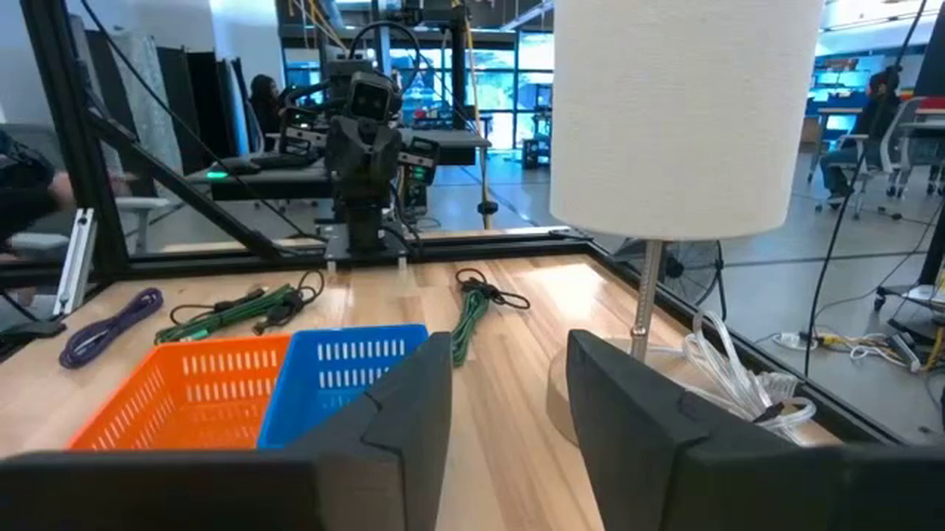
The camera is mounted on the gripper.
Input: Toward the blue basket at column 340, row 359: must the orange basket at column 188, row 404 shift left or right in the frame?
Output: Right.
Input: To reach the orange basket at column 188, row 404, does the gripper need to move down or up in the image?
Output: Down.
